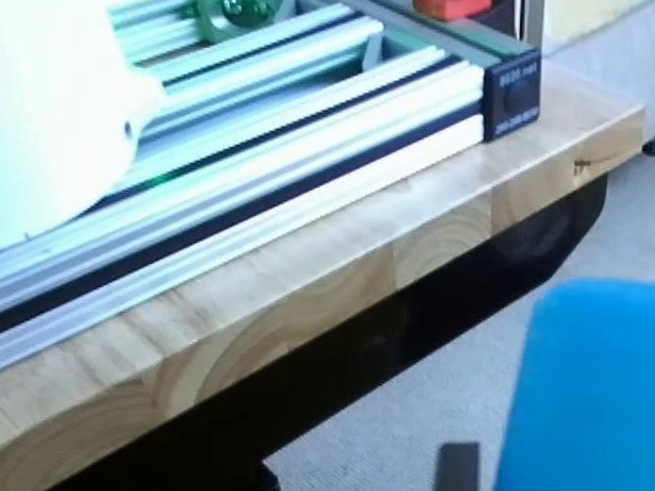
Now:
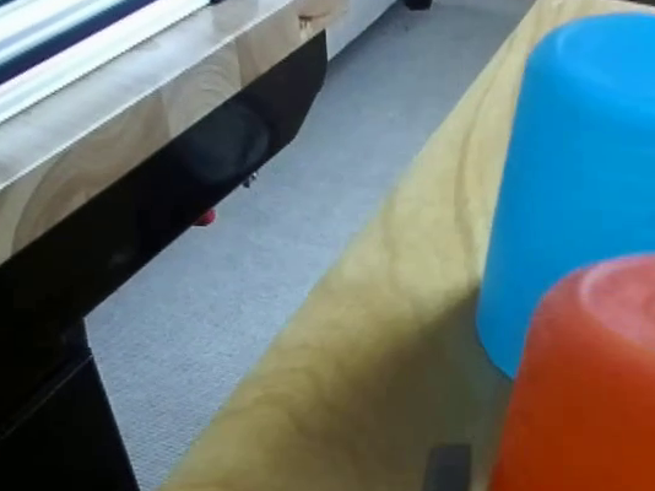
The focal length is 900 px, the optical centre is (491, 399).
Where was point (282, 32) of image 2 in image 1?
[551, 179]
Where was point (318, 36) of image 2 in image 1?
[596, 178]
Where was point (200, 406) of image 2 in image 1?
hidden
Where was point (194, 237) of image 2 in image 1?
hidden
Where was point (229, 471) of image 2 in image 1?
out of view
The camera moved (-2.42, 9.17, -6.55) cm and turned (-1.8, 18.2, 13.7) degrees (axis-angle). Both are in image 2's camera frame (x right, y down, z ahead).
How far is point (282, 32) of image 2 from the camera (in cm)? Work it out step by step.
Same point in image 1: (551, 179)
Lens distortion: small
With the camera's turn undone = (551, 179) rotated by (1.8, -18.2, -13.7) degrees = (201, 166)
Parallax in y = 166 - 32 = 134 px
Pixels from centre = 166 - 399 = -233 px
Depth = (focal length * move down - pixels from centre * move ahead) / parallax = (900 * 9.17 - (-233) * (-6.55)) / 134 = (8253 - 1526.15) / 134 = 6726.85 / 134 = 50.2 cm
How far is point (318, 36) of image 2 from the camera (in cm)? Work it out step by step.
Same point in image 1: (596, 178)
Lens distortion: small
With the camera's turn undone = (596, 178) rotated by (1.8, -18.2, -13.7) degrees = (248, 158)
Parallax in y = 158 - 36 = 122 px
Pixels from centre = 158 - 399 = -241 px
Depth = (focal length * move down - pixels from centre * move ahead) / parallax = (900 * 9.17 - (-241) * (-6.55)) / 122 = (8253 - 1578.55) / 122 = 6674.45 / 122 = 54.7 cm
